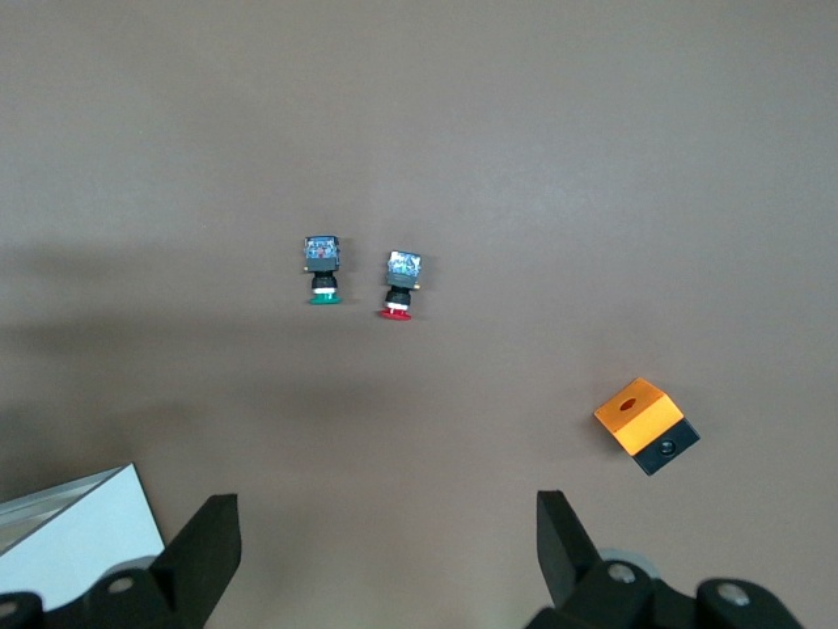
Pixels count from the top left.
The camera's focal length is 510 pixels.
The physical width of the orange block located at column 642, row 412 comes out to 3 inches.
